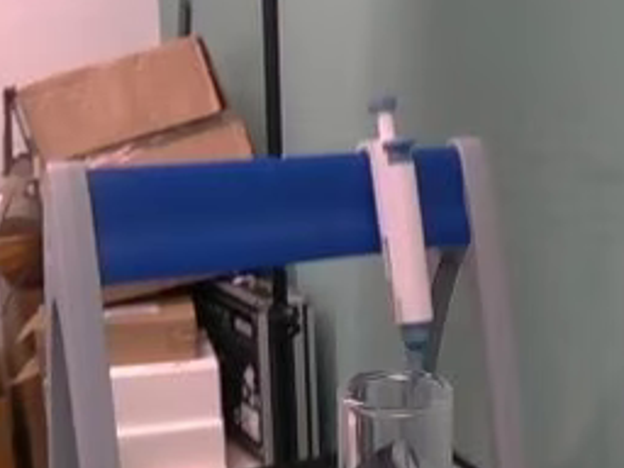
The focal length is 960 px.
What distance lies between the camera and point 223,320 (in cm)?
183.5

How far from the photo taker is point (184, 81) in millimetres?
1808

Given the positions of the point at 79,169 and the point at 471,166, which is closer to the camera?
the point at 79,169

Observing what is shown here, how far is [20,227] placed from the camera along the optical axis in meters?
2.06

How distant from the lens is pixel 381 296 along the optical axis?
1.54 metres

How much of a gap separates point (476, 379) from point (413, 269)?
2.453ft

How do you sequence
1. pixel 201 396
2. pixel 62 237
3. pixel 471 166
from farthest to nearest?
pixel 201 396 → pixel 471 166 → pixel 62 237

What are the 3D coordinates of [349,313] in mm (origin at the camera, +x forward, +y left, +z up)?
(1667, -66, -138)

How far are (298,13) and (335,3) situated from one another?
0.16m

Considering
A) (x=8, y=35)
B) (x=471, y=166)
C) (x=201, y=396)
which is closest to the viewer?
(x=471, y=166)

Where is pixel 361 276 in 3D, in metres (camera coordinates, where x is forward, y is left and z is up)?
(1.608, -0.084, -0.072)

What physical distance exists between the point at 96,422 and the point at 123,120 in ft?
4.26

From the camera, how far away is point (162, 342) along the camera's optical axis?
1.78 meters

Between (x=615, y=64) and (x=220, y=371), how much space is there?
1106 mm

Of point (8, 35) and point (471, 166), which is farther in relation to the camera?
point (8, 35)

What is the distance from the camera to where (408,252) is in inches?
24.11

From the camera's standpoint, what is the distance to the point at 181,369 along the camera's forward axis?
5.681 feet

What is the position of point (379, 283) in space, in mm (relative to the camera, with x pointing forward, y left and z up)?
(1548, -108, -81)

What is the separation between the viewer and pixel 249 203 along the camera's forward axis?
1.967 feet

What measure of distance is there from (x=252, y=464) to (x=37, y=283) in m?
0.68

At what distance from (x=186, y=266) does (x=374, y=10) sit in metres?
0.96

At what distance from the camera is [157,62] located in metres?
1.80
